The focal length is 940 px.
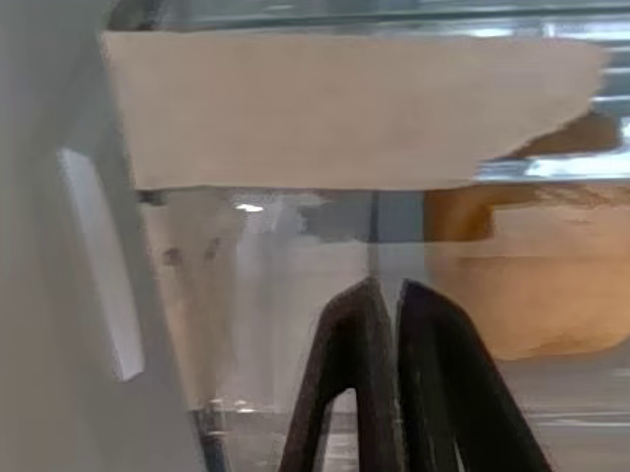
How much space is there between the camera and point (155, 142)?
0.361 feet

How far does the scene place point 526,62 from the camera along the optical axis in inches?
4.55

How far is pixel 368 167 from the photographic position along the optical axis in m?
0.115

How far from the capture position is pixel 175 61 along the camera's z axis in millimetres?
109

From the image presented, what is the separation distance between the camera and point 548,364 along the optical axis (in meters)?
0.205

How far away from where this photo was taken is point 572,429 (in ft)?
0.677

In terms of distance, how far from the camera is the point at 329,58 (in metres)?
0.112

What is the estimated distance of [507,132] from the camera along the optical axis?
0.383 ft

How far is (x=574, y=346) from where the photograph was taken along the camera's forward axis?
20.2 cm
